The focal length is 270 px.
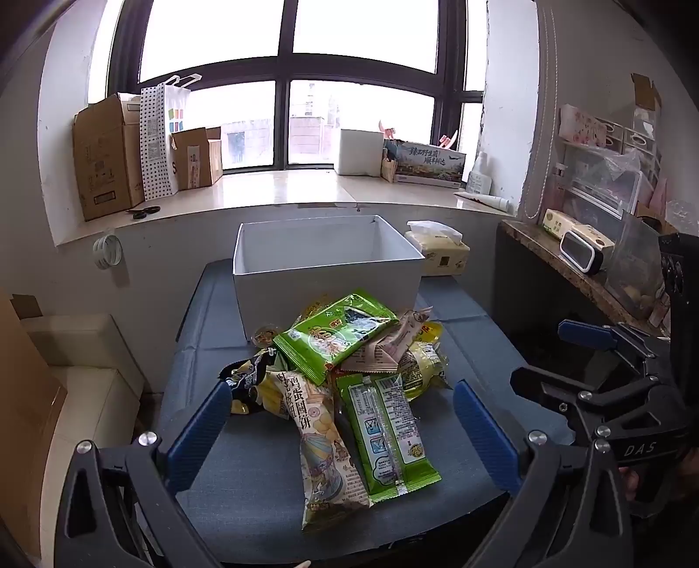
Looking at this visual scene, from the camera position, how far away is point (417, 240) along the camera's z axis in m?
0.569

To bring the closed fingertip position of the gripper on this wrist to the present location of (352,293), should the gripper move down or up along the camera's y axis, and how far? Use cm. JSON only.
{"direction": "up", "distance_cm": 4.8}

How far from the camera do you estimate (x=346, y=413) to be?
0.291 m

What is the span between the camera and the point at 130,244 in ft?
1.689

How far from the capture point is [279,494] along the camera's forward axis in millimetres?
221

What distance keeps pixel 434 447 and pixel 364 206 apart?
53.6 cm

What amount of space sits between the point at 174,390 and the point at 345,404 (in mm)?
239

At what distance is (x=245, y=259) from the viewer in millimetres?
512

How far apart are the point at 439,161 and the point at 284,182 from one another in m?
0.576

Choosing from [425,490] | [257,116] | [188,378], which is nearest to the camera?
[425,490]

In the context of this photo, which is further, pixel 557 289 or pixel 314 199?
pixel 557 289

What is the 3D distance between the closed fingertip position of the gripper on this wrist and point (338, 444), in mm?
145

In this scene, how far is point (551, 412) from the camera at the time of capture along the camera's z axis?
0.987ft

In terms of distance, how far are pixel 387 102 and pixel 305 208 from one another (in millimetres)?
801

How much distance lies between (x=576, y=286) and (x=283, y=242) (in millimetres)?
689

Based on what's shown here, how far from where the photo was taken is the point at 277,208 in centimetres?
57.5

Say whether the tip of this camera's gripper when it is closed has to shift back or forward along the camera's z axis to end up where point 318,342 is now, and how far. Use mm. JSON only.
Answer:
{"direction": "forward", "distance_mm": 170}

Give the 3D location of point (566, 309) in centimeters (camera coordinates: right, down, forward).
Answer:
(124.8, 3.4, 113.5)

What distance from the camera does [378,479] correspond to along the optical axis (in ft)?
0.761

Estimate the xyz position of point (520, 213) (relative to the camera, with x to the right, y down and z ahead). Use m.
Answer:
(0.580, -0.295, 0.715)

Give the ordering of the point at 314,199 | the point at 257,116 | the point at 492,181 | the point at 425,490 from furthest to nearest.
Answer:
the point at 257,116 > the point at 492,181 > the point at 314,199 > the point at 425,490

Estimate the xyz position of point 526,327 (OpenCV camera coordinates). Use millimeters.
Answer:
(904, 120, 1118)

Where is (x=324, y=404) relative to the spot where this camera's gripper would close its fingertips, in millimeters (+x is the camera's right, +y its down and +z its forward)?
(-21, 68, 127)

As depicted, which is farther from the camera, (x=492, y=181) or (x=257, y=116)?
(x=257, y=116)

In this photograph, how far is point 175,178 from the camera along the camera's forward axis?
703 millimetres

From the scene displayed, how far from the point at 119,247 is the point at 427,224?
77.2 cm
